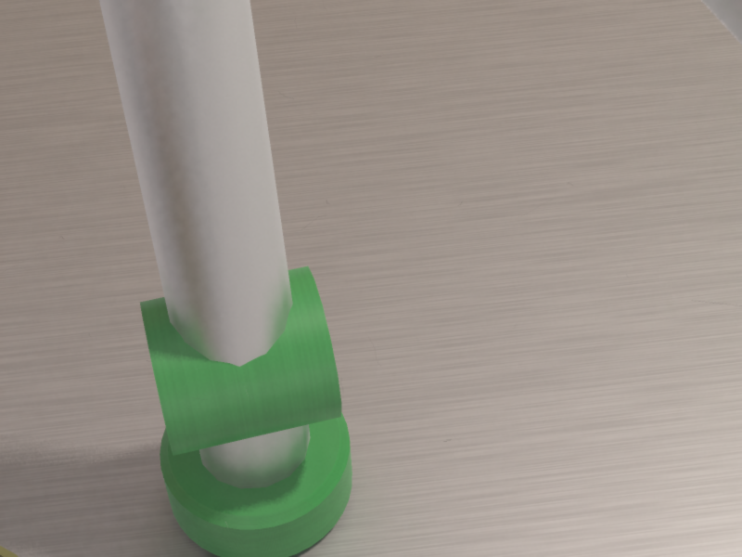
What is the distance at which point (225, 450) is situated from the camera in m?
0.569

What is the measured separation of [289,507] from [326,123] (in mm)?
265

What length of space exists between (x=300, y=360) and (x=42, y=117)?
1.058ft

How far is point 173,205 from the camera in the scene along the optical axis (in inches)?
18.95

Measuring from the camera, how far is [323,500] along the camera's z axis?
0.587 meters

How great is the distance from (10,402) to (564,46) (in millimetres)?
370

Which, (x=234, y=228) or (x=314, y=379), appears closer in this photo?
(x=234, y=228)

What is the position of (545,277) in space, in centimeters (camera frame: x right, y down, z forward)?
(8.6, -0.1, 70.2)

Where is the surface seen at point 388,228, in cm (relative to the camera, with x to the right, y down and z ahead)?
(0.9, -2.5, 72.6)

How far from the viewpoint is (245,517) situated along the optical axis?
1.901ft

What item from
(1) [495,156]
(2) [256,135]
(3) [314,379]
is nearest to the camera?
(2) [256,135]

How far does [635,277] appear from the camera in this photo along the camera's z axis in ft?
2.298

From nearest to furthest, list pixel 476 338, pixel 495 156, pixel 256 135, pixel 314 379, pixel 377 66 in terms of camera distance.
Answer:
pixel 256 135 < pixel 314 379 < pixel 476 338 < pixel 495 156 < pixel 377 66

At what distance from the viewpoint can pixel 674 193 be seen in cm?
73.6

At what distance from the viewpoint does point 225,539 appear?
1.932 feet

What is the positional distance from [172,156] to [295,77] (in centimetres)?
34.5

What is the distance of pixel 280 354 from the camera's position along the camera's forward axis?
20.89 inches

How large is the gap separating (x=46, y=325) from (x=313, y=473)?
0.177m

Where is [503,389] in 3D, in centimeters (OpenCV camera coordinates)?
(6.1, 5.1, 65.9)

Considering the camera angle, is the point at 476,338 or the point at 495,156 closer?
the point at 476,338

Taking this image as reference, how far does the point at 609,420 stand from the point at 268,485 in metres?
0.163

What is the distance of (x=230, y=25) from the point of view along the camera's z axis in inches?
17.47
